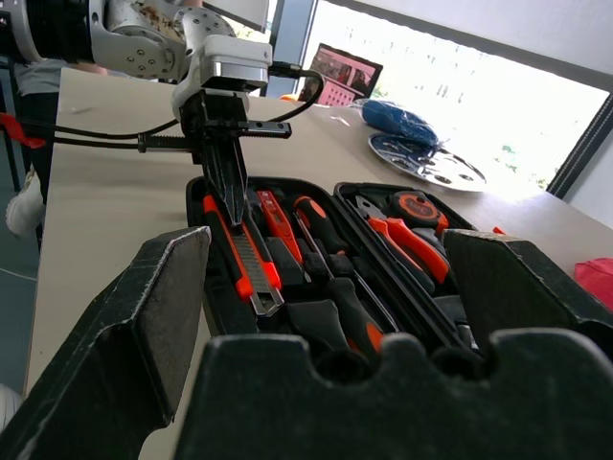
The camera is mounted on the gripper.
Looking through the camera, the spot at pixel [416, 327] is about 260 mm away.
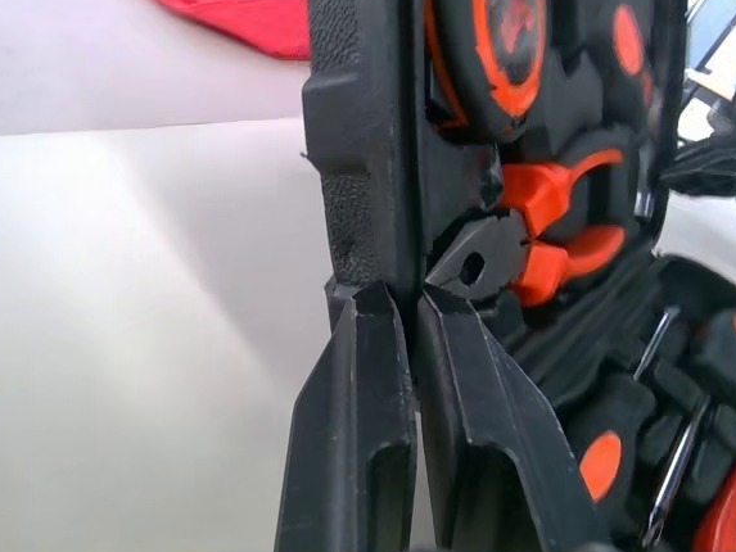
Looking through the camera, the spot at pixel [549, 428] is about 64 mm away.
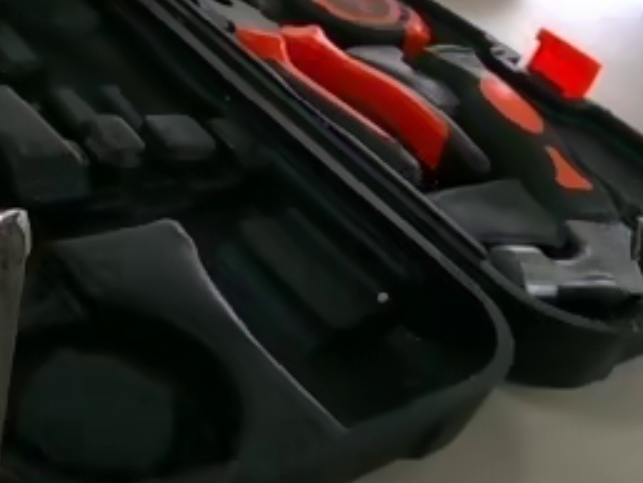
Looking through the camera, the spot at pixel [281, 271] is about 276 mm away.
